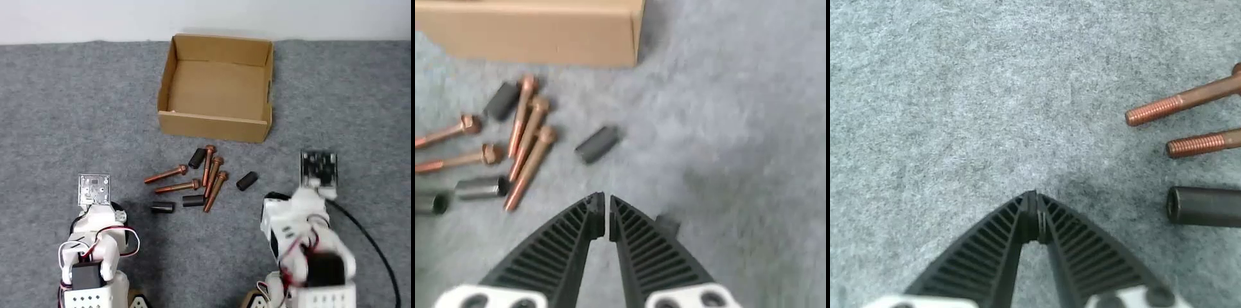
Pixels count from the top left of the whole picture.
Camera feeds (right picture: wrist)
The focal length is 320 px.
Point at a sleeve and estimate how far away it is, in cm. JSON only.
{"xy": [1211, 206], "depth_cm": 14.4}
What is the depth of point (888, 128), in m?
0.185
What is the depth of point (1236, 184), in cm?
16.2
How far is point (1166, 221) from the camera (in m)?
0.158
